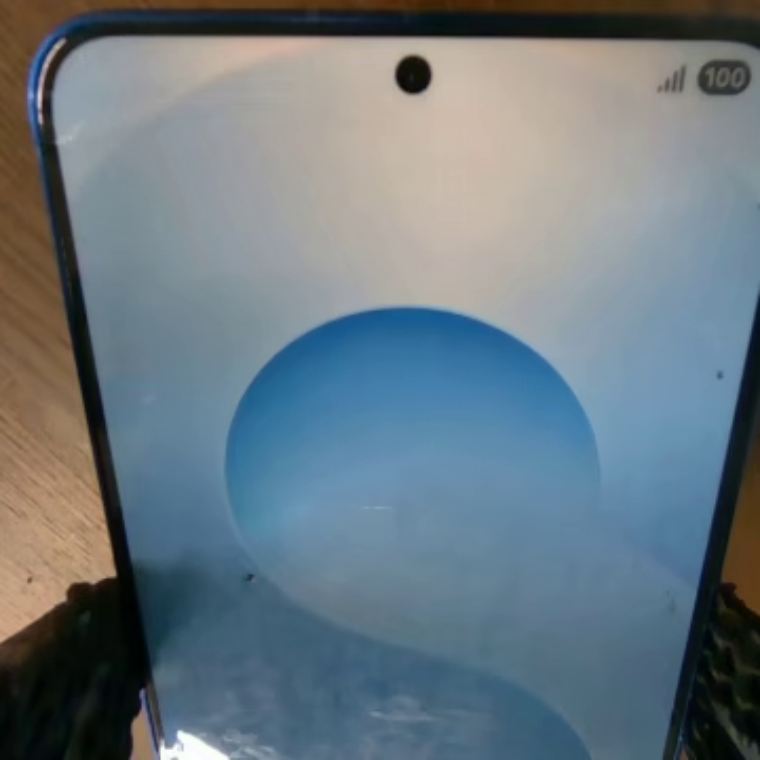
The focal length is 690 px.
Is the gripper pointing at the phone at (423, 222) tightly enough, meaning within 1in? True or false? False.
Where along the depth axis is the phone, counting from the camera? Its depth is about 2.8in.
